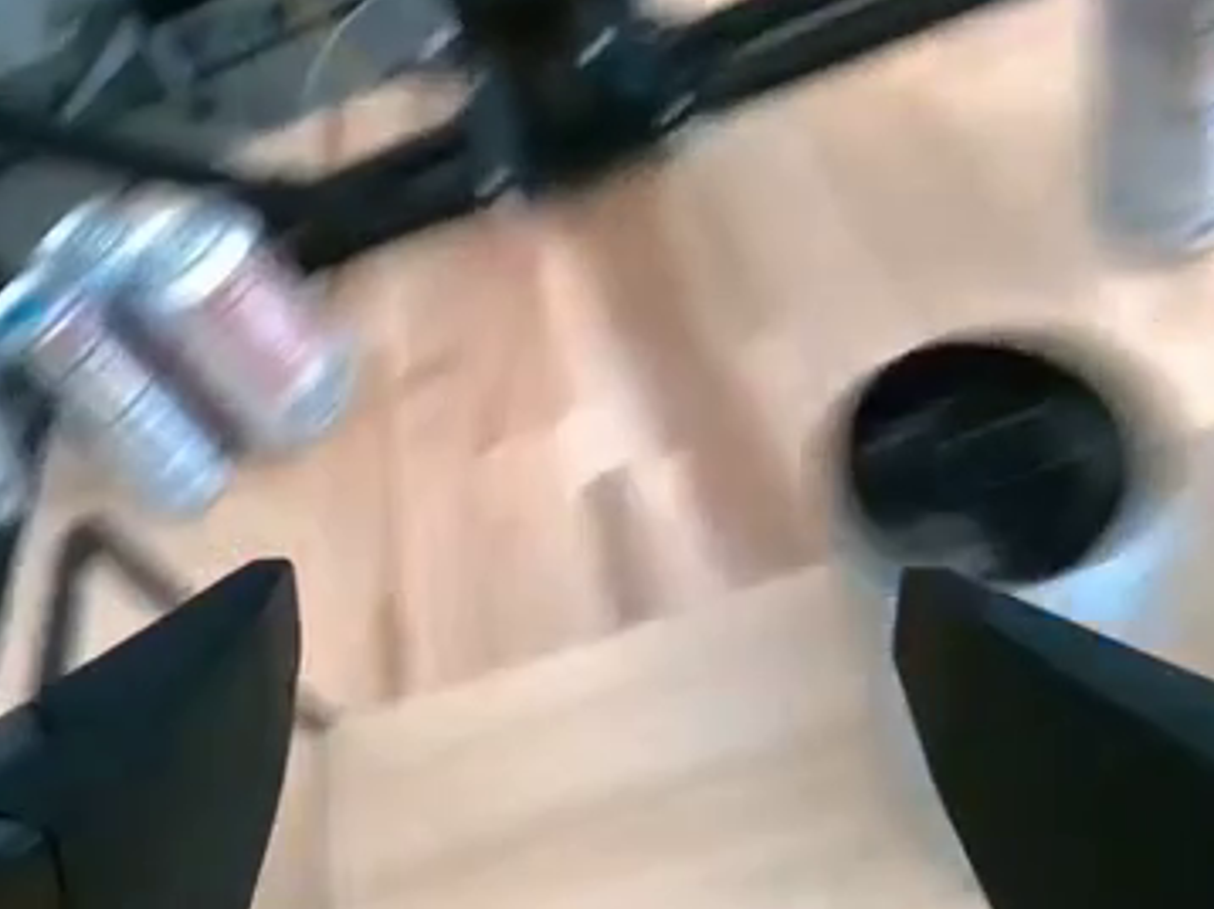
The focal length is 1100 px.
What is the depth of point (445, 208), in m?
0.637
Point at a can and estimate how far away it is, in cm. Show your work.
Location: (45, 320)
Edges: (7, 287), (216, 496)
Size in the image = sqrt((216 - 7)^2 + (496 - 287)^2) = 296 px
Physical size ≈ 14.1 cm
Depth = focal length * physical size / size in the image = 1100 * 14.1 / 296 = 52.4 cm
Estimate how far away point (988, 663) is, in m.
0.089
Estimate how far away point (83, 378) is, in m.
0.496
